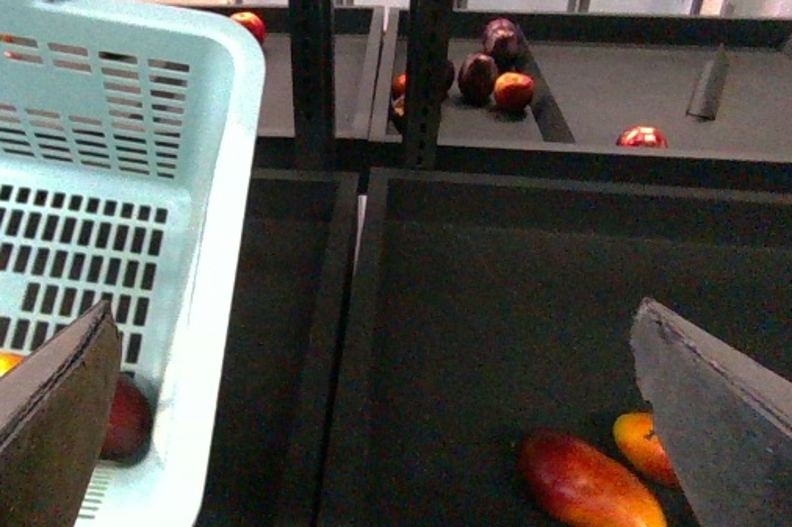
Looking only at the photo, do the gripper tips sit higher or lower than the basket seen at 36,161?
lower
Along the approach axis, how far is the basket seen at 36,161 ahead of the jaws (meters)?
0.351
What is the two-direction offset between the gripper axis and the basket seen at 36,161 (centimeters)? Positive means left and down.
+22.4, +16.3
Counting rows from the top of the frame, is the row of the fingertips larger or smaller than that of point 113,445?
smaller
